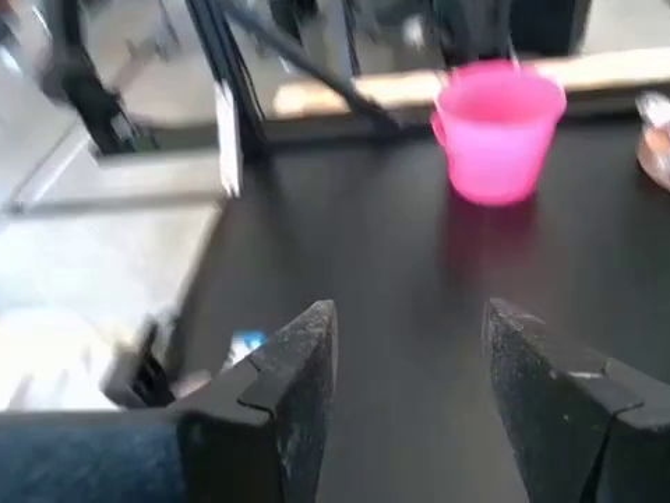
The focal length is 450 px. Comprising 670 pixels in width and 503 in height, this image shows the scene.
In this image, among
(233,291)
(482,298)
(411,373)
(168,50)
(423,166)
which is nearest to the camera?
(411,373)

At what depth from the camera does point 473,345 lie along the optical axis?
1.395ft

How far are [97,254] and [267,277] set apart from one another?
5.494 ft

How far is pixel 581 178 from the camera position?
55.6cm

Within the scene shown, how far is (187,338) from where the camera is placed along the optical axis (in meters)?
0.498

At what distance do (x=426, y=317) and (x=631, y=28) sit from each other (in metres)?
2.951

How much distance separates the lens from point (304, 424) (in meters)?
0.075

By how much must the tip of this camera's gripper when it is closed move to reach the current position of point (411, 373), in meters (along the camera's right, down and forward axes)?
(0.054, 0.096, 0.310)

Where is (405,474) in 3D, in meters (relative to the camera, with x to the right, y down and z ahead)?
(0.057, 0.178, 0.359)

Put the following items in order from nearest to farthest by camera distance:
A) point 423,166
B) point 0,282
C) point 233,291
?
point 233,291, point 423,166, point 0,282

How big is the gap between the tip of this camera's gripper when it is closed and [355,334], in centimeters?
35.8

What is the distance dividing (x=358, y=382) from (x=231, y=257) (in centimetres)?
24.2

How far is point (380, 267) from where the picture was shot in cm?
51.7

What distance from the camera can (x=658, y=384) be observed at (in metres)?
0.063

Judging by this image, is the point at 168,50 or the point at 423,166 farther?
the point at 168,50

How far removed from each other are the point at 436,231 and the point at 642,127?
13.78 inches

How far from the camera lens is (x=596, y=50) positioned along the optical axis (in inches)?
93.83

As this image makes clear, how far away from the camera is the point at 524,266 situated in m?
0.479

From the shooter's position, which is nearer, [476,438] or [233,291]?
[476,438]

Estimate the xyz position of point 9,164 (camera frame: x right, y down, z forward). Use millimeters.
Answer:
(-1828, -491, 2652)

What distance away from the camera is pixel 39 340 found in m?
0.603

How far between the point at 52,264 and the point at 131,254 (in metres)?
0.350

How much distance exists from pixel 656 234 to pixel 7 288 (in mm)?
2206

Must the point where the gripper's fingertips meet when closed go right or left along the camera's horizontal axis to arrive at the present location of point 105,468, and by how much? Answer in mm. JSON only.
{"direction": "left", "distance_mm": 36}

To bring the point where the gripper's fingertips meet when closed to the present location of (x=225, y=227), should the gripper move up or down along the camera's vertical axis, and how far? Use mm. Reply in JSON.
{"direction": "up", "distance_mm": 51}

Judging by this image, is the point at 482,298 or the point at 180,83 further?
the point at 180,83

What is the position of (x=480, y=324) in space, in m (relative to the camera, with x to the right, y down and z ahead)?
(0.145, 0.072, 0.439)
